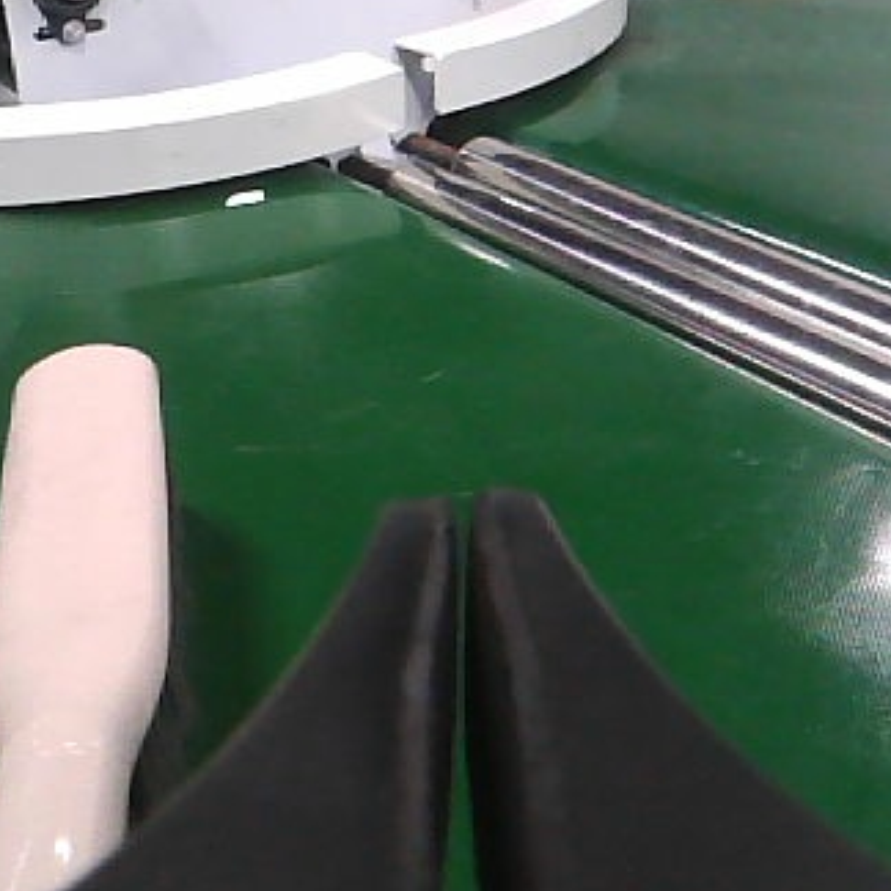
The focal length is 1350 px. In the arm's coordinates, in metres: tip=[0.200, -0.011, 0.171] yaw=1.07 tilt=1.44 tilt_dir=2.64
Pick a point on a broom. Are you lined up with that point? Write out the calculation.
Broom: at (81, 578)
Spot straight below the gripper: below the image
Gap right in the image ≈ -0.076 m
Gap up in the image ≈ 0.127 m
Image right, in the arm's axes = (cos(yaw), sin(yaw)) = (cos(1.07), sin(1.07)) = (0.480, 0.877)
Image up, in the arm's axes = (-sin(yaw), cos(yaw)) = (-0.877, 0.480)
Move = gap right · image right + gap up · image up = -0.076 · (0.480, 0.877) + 0.127 · (-0.877, 0.480) = (-0.148, -0.006) m
Target = tip + move = (0.200, -0.011) + (-0.148, -0.006) = (0.052, -0.017) m
Length of the move = √((-0.148)² + (-0.006)²) = 0.148 m
Lined up (within 0.02 m)? 0.148 ≥ 0.02, so no
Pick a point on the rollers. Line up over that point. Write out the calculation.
Rollers: at (809, 331)
Spot straight below the gripper: below the image
Gap right in the image ≈ 0.133 m
Gap up in the image ≈ 0.329 m
Image right, in the arm's axes = (cos(yaw), sin(yaw)) = (cos(1.07), sin(1.07)) = (0.480, 0.877)
Image up, in the arm's axes = (-sin(yaw), cos(yaw)) = (-0.877, 0.480)
Move = gap right · image right + gap up · image up = 0.133 · (0.480, 0.877) + 0.329 · (-0.877, 0.480) = (-0.225, 0.275) m
Target = tip + move = (0.200, -0.011) + (-0.225, 0.275) = (-0.025, 0.264) m
Length of the move = √((-0.225)² + 0.275²) = 0.355 m
Already lined up (within 0.02 m)? 0.355 ≥ 0.02, so no
